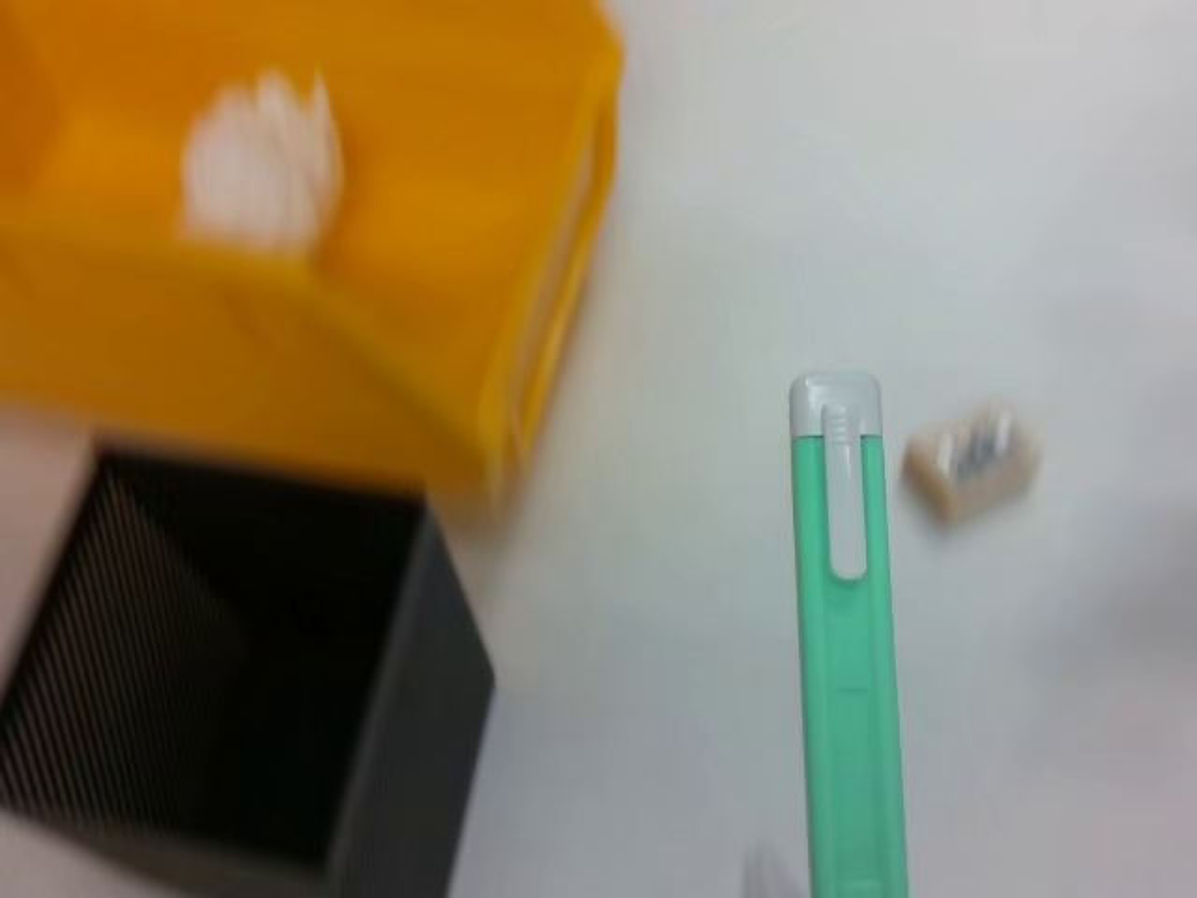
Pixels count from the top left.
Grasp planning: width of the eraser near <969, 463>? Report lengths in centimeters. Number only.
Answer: 4.1
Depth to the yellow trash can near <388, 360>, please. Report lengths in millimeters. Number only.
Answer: 275
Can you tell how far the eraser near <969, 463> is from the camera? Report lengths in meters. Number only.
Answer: 0.360
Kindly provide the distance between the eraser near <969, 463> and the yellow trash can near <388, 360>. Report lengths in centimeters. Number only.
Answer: 19.0
